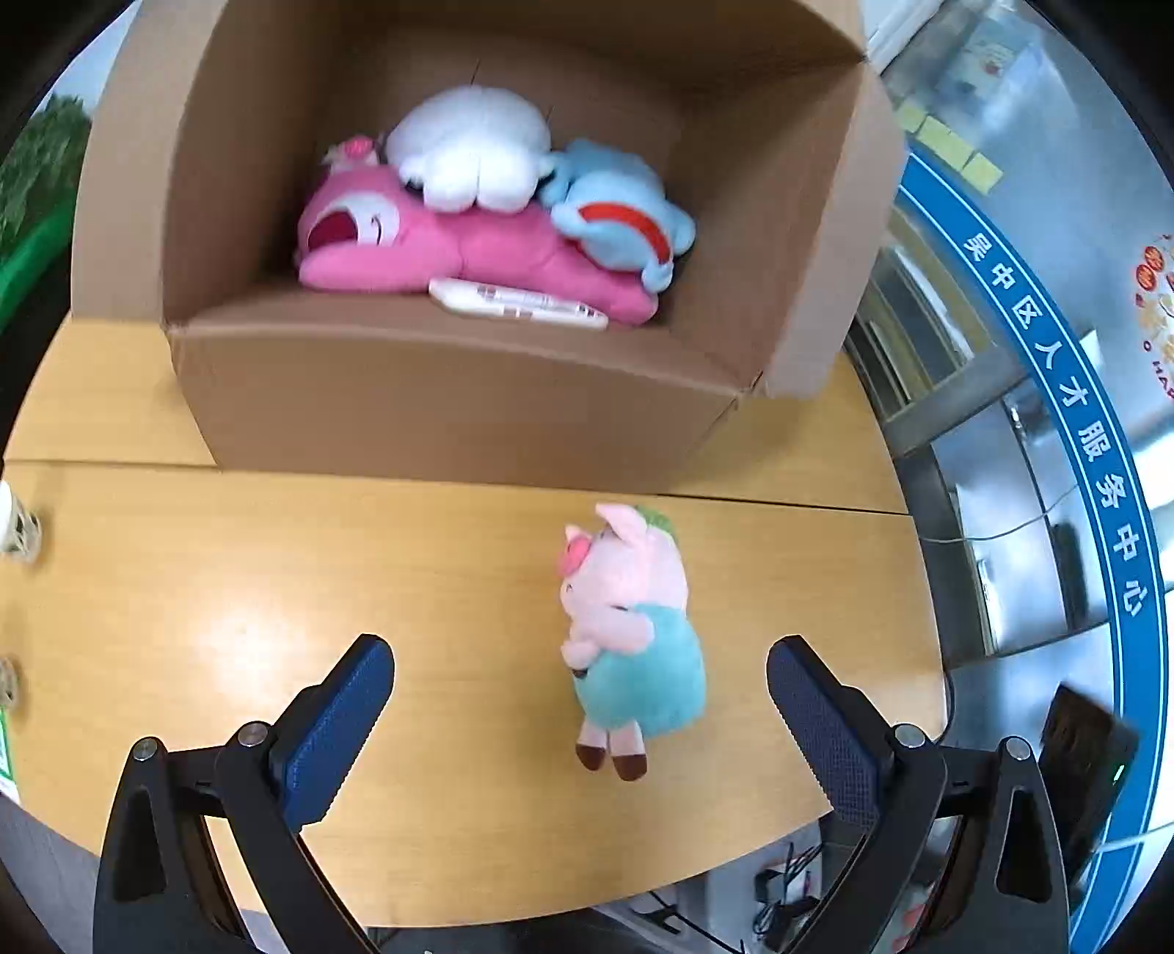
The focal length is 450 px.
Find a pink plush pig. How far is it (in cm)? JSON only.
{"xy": [633, 647], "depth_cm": 29.5}
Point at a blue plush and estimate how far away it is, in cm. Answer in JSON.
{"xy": [596, 180], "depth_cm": 33.5}
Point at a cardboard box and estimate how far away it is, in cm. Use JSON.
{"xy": [523, 395], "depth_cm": 29.9}
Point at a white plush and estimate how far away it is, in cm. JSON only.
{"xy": [470, 144], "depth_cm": 28.0}
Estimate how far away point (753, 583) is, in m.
0.463
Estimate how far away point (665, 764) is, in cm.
35.4
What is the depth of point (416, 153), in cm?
28.7
